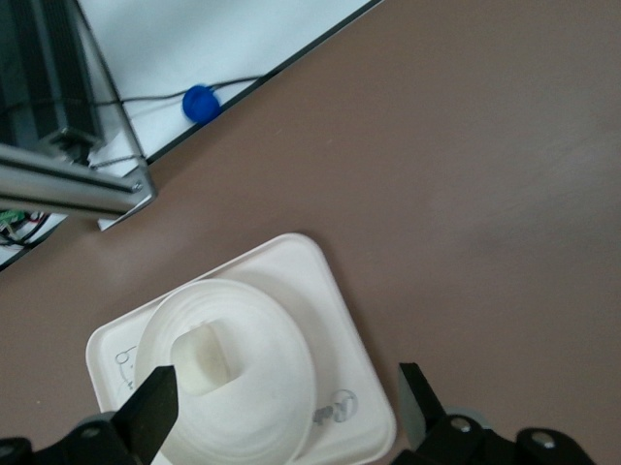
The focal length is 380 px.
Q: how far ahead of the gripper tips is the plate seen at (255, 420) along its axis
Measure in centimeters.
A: 18.6
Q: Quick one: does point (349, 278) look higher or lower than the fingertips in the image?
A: higher
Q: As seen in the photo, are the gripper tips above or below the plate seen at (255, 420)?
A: above
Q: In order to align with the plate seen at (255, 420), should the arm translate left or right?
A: left
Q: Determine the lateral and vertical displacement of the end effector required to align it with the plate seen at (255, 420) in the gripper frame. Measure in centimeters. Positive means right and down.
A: (-4.3, 14.6)
